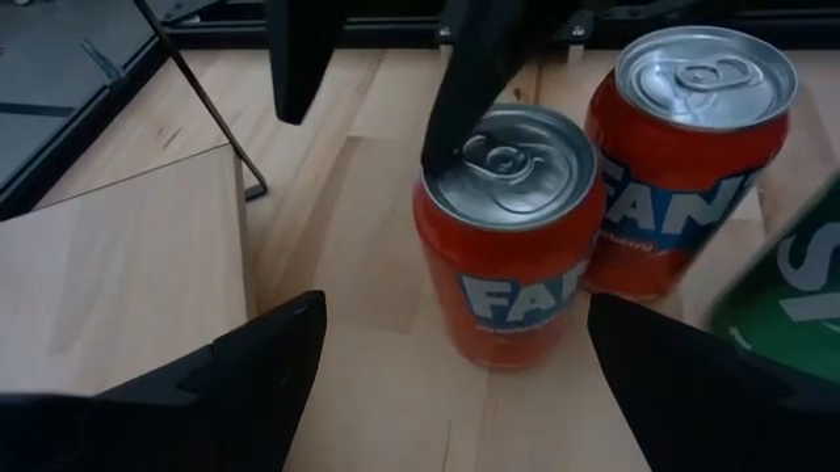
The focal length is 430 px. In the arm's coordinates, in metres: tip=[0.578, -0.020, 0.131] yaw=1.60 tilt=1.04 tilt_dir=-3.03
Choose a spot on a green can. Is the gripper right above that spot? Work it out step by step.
Green can: pixel (788, 274)
Where the gripper would land: (480, 438)
Error right in the picture ≈ 0.112 m
Error up in the picture ≈ 0.029 m
Picture right, in the arm's axes = (cos(yaw), sin(yaw)) = (cos(1.60), sin(1.60)) = (-0.029, 1.000)
Picture up, in the arm's axes = (-sin(yaw), cos(yaw)) = (-1.000, -0.029)
Move = error right × picture right + error up × picture up = 0.112 × (-0.029, 1.000) + 0.029 × (-1.000, -0.029) = (-0.032, 0.111) m
New position = tip + move = (0.578, -0.020) + (-0.032, 0.111) = (0.546, 0.091) m
Distance to move = √((-0.032)² + 0.111²) = 0.116 m
Lined up (within 0.02 m)? 0.116 ≥ 0.02, so no
